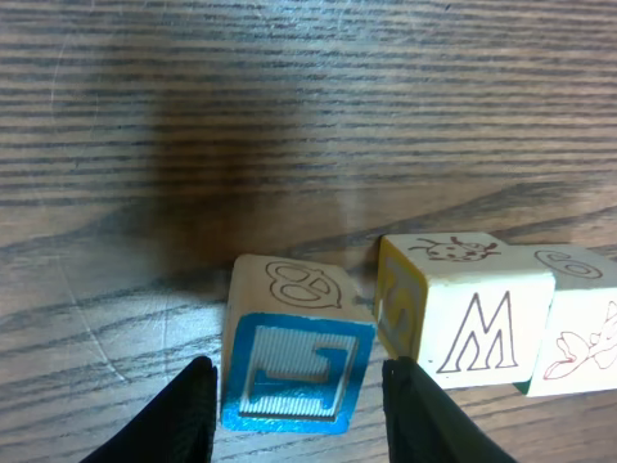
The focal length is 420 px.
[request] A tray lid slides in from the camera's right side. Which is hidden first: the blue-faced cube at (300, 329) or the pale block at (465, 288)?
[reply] the pale block
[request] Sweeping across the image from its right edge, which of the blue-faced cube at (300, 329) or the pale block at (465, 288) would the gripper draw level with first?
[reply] the pale block
